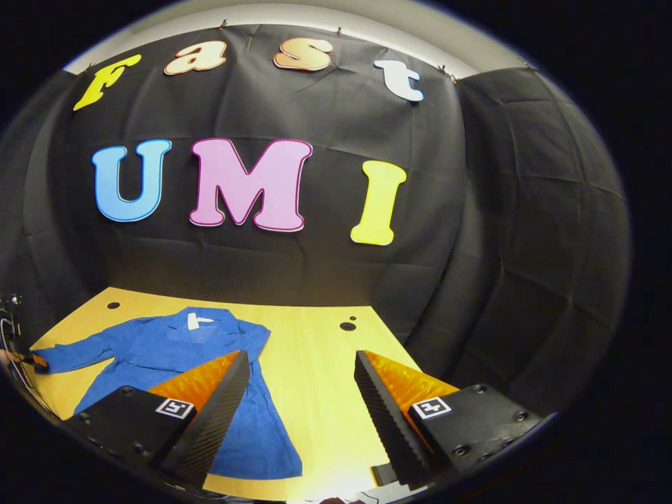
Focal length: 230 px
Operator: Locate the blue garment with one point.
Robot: <185, 349>
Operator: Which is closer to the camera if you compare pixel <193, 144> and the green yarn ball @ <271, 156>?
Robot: Can't see any green yarn ball.
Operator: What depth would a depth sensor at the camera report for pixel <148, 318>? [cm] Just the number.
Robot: 50.6
